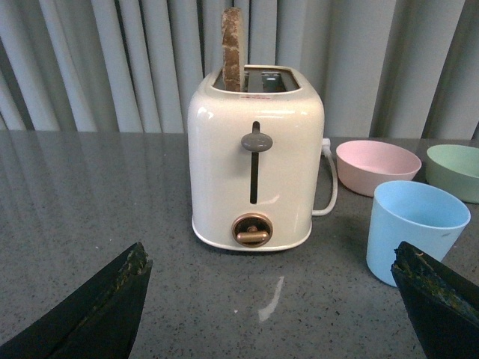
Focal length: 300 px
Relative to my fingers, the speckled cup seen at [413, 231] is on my right.
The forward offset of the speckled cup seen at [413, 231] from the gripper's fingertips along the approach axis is 4.3 in.
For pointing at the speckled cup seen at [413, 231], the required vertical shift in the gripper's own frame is down.
